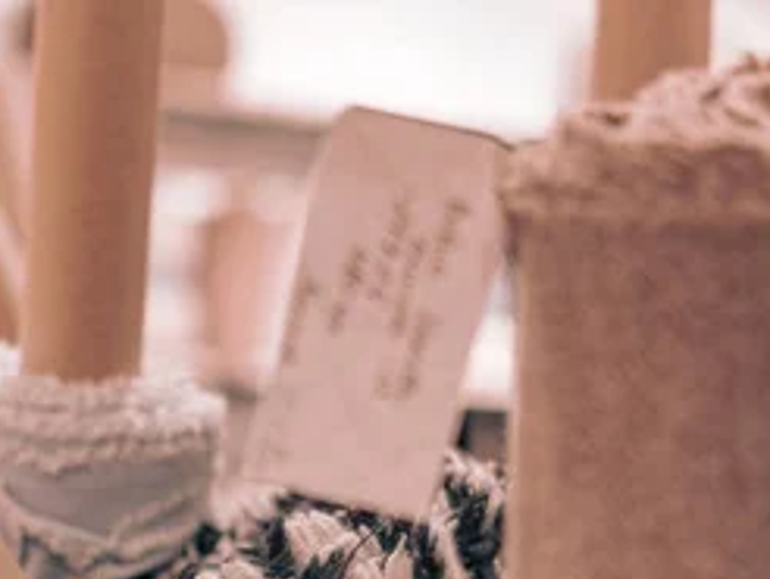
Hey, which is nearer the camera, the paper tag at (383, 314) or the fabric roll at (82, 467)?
The paper tag
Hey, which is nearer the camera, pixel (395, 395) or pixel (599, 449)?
Pixel (599, 449)
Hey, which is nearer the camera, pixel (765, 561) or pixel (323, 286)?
Pixel (765, 561)
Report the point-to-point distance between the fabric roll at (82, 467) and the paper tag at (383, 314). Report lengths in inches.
6.6 inches
